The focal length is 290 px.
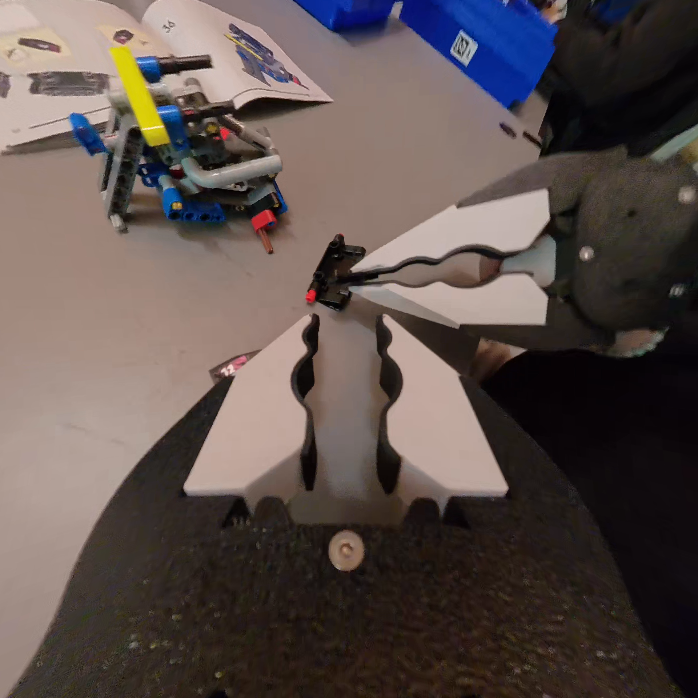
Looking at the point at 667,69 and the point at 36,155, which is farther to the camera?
the point at 667,69

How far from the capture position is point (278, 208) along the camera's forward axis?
191mm

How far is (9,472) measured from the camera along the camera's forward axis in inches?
4.18

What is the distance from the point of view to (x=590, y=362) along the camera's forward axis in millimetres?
205

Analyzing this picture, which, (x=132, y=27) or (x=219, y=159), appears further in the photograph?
(x=132, y=27)

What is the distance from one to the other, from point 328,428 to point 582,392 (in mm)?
166

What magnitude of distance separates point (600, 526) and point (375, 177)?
29.2 centimetres

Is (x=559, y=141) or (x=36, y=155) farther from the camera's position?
(x=559, y=141)

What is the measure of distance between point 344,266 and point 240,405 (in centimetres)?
14.5

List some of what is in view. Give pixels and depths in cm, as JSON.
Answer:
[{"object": "grey worktop", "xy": [113, 340], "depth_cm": 13.6}]

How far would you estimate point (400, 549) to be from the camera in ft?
0.164

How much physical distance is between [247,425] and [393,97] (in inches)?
16.93

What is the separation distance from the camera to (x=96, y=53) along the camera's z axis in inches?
7.24

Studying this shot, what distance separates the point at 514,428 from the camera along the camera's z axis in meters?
0.077

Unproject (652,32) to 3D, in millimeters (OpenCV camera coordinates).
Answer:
(604, -629, 582)

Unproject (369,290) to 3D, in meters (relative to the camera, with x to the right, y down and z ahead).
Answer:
(0.011, -0.033, 0.163)

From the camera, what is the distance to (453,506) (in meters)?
0.063

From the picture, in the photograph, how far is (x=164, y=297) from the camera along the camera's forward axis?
0.153 m
